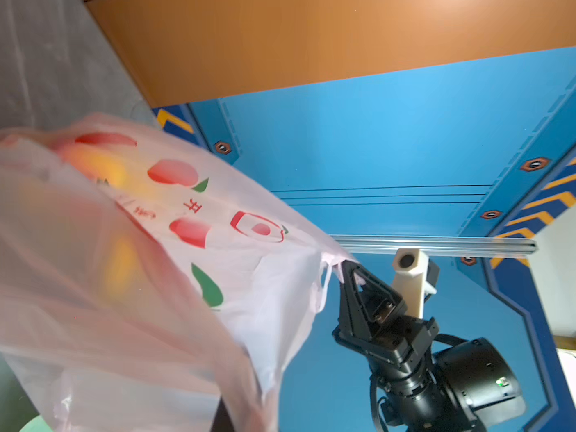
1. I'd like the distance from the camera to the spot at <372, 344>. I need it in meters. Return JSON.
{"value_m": 0.296}
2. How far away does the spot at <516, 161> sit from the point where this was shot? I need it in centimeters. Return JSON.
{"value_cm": 63.0}
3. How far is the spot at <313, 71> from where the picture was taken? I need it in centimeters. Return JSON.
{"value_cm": 49.7}
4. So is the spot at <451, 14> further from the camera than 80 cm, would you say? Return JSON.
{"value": false}
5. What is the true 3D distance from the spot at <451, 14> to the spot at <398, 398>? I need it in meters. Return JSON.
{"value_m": 0.471}
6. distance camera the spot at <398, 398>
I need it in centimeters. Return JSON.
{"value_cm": 32.0}
